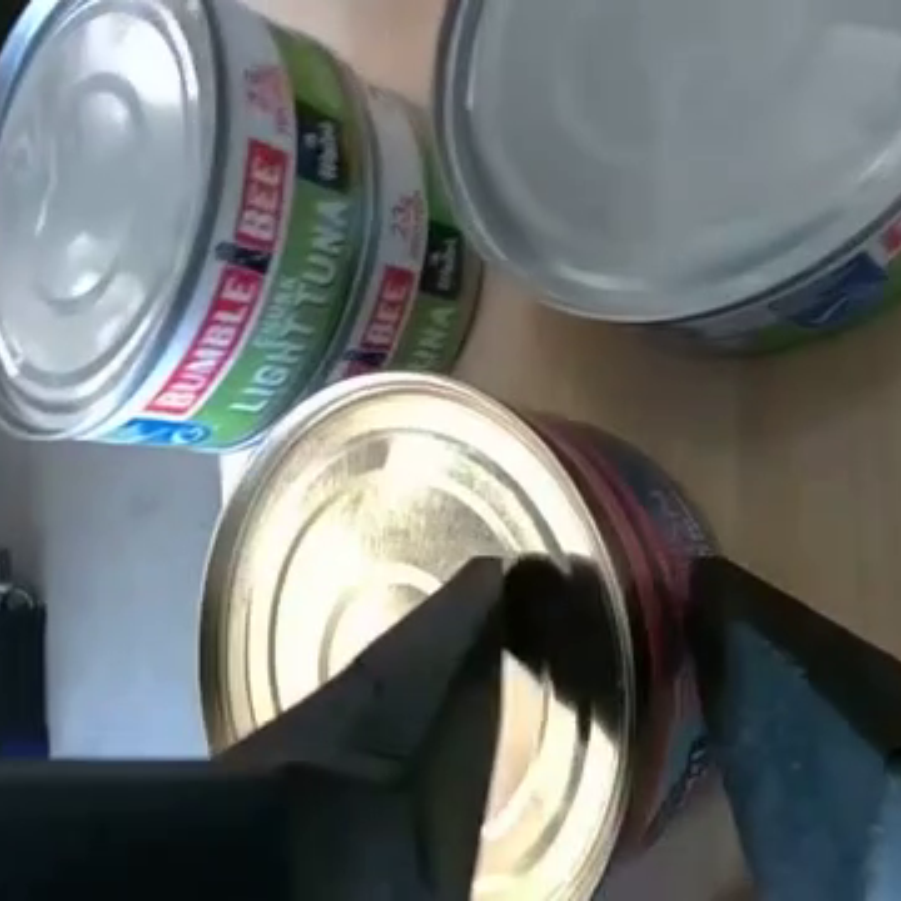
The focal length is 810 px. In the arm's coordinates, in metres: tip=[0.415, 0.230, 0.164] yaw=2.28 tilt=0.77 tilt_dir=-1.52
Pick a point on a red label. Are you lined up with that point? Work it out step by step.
Red label: pixel (646, 516)
Going straight down, the gripper lands at: (608, 599)
Offset right in the picture ≈ 0.006 m
Offset up in the picture ≈ 0.011 m
Picture right, in the arm's axes = (cos(yaw), sin(yaw)) = (cos(2.28), sin(2.28)) = (-0.651, 0.759)
Picture up, in the arm's axes = (-sin(yaw), cos(yaw)) = (-0.759, -0.651)
Move = offset right × picture right + offset up × picture up = 0.006 × (-0.651, 0.759) + 0.011 × (-0.759, -0.651) = (-0.012, -0.003) m
New position = tip + move = (0.415, 0.230) + (-0.012, -0.003) = (0.403, 0.227) m
Distance to move = √((-0.012)² + (-0.003)²) = 0.012 m
Lined up (within 0.02 m)? 0.012 < 0.02, so yes
